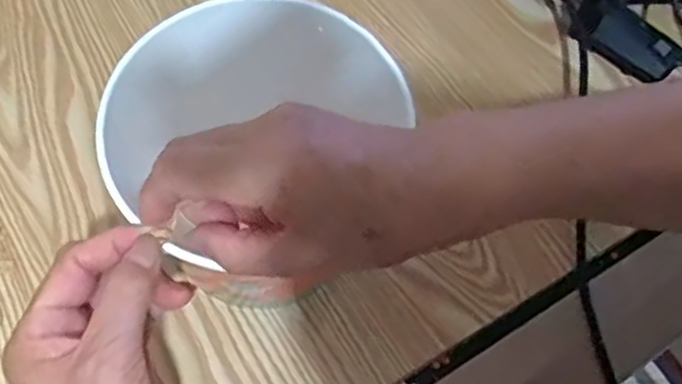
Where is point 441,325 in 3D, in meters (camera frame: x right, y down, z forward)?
(0.062, 0.085, 0.442)

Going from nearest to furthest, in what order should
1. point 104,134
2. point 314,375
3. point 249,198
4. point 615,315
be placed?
point 249,198 < point 104,134 < point 314,375 < point 615,315

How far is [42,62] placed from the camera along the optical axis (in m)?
0.498

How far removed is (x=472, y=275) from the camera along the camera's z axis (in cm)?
45.8

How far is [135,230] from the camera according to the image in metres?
0.294

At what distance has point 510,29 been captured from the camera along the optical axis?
0.546 metres

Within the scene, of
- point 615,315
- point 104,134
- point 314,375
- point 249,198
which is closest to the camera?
point 249,198

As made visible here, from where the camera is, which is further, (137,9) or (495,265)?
(137,9)

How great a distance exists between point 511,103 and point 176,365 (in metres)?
0.312

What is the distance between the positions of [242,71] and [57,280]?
160 millimetres

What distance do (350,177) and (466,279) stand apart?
8.77 inches

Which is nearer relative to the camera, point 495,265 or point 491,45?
point 495,265

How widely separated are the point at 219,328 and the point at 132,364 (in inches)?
6.44

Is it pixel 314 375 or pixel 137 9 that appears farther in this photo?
pixel 137 9

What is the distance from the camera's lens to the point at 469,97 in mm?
515

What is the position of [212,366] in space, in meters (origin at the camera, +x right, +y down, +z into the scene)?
(-0.082, 0.109, 0.414)

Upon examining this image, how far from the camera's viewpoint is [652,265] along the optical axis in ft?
1.573

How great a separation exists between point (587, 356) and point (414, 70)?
235mm

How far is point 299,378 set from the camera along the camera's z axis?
0.418 m

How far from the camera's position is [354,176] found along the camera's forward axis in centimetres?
25.9

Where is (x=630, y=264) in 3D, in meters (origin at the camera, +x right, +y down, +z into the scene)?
(0.192, 0.047, 0.481)

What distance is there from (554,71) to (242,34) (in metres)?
0.275

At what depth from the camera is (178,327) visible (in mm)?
420
